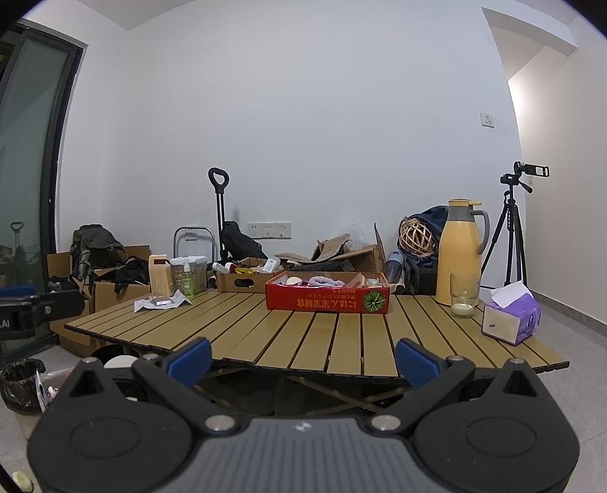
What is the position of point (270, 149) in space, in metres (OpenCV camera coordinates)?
(-0.195, -0.701, 1.469)

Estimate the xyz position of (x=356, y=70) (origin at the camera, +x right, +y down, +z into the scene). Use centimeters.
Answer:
(29.7, -117.7, 130.0)

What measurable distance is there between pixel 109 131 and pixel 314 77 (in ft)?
5.364

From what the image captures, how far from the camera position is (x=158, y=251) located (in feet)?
5.537

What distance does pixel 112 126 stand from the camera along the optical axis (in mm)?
1613

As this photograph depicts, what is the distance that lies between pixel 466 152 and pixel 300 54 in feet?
3.719

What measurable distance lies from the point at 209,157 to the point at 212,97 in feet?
1.390

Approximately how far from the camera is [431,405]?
0.062 m

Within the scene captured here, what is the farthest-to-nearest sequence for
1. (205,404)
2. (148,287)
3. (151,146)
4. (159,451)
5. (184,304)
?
(151,146) → (148,287) → (184,304) → (205,404) → (159,451)

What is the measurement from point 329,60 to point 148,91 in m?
1.324

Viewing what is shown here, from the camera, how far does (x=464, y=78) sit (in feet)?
3.872

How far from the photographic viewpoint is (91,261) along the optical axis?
138.4 centimetres

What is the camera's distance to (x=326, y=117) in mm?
1385

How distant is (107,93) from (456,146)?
2631 mm

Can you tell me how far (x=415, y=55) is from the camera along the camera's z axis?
3.968ft

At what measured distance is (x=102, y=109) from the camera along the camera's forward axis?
1.557 m

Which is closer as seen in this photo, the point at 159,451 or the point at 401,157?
the point at 159,451

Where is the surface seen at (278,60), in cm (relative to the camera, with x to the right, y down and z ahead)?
(-16.4, -131.5, 135.8)

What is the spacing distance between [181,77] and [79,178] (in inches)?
41.01

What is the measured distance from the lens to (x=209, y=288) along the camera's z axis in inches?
40.84

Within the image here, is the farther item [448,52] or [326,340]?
[448,52]

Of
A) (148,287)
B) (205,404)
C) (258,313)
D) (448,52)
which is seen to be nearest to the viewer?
(205,404)
